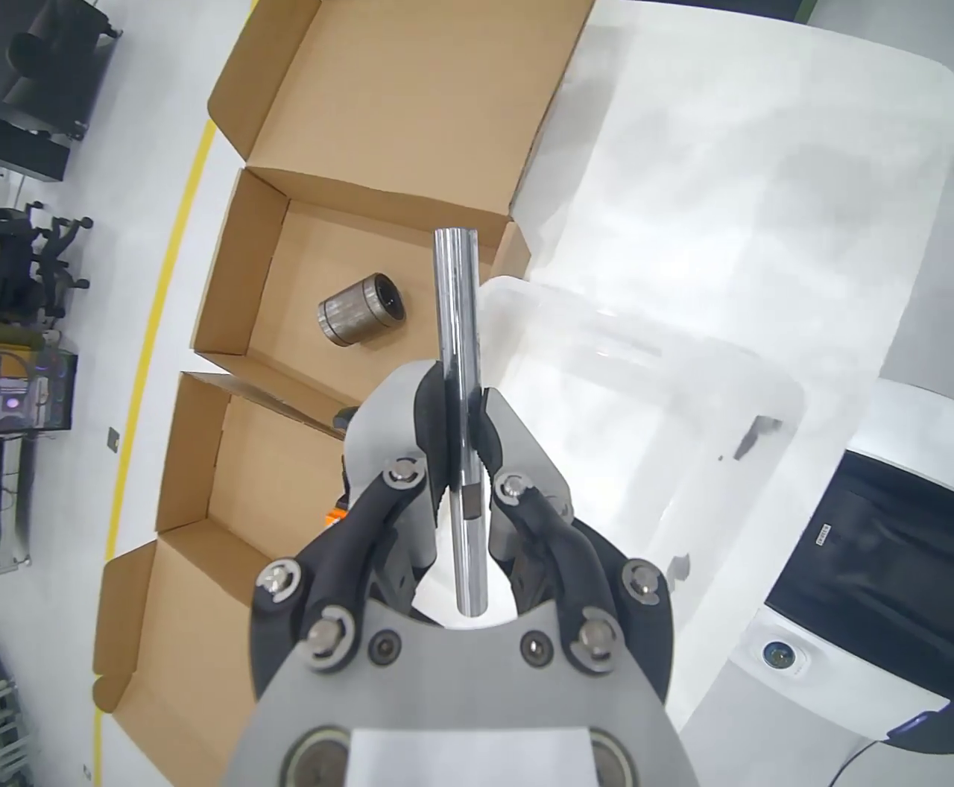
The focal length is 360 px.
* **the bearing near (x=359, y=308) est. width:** 0.052 metres
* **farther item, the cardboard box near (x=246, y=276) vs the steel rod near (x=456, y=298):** the cardboard box
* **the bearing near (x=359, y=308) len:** 0.085 metres
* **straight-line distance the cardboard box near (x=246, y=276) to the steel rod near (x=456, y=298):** 0.399 metres
